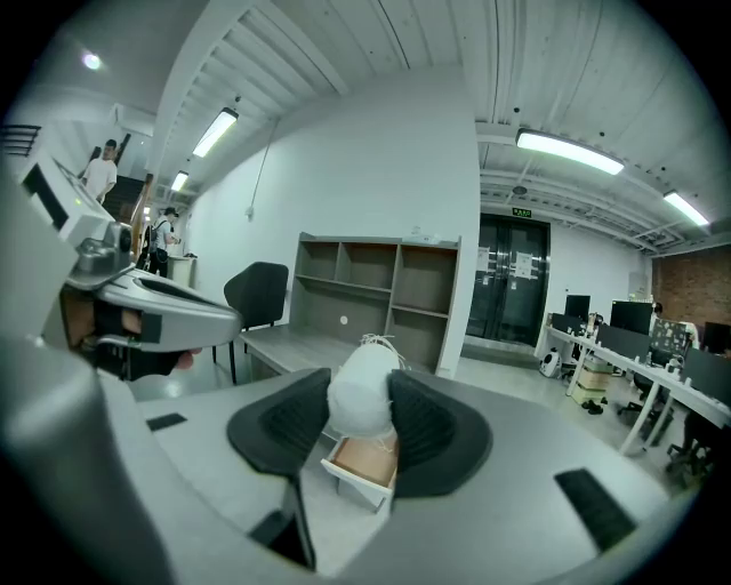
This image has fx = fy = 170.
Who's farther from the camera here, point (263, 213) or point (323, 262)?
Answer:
Point (263, 213) is more distant.
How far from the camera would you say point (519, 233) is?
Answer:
Somewhere near 2.46 meters.
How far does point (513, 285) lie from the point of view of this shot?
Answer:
It's roughly 2.54 meters from the lens.
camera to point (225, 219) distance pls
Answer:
I'd say 1.85 meters.
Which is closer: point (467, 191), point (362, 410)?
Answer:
Point (362, 410) is nearer.
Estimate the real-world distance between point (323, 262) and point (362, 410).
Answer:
About 1.03 meters, straight-line.
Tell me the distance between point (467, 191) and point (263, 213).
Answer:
approx 1.64 meters
